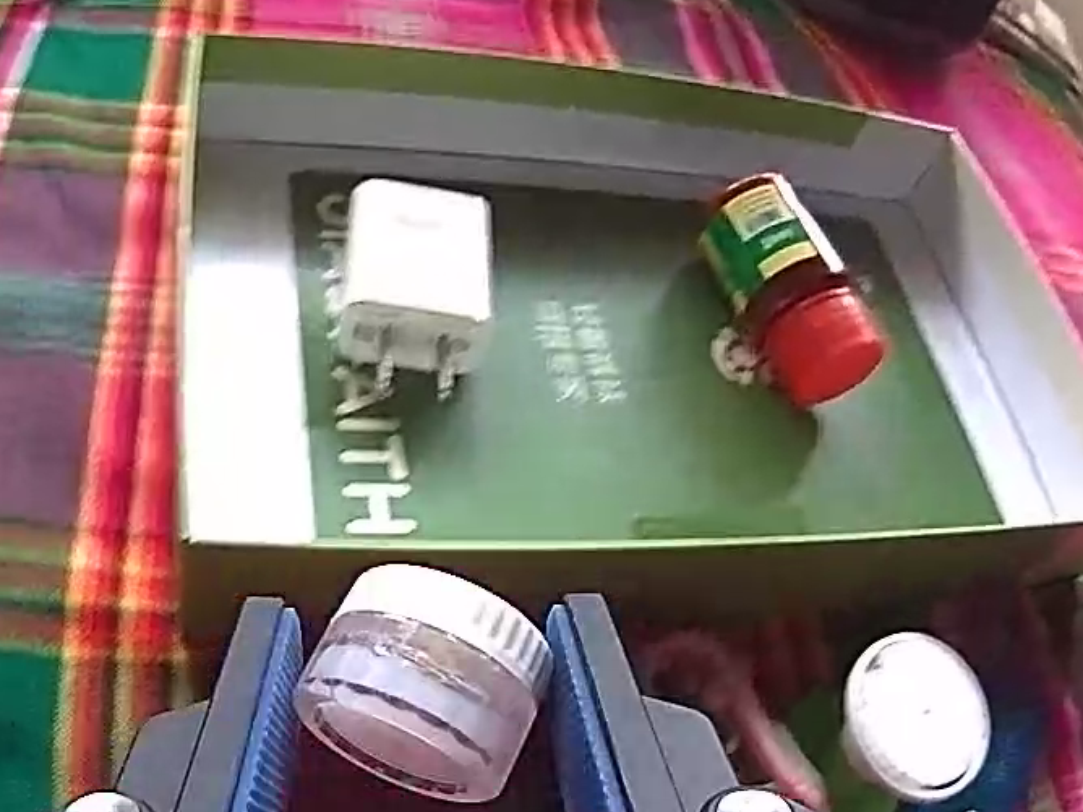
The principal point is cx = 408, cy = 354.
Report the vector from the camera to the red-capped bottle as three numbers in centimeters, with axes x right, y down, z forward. (9.5, -2.1, 23.9)
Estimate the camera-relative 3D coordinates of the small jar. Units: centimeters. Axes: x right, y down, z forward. (0.1, 3.4, 10.4)
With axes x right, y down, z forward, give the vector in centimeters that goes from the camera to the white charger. (0.1, -2.4, 22.0)
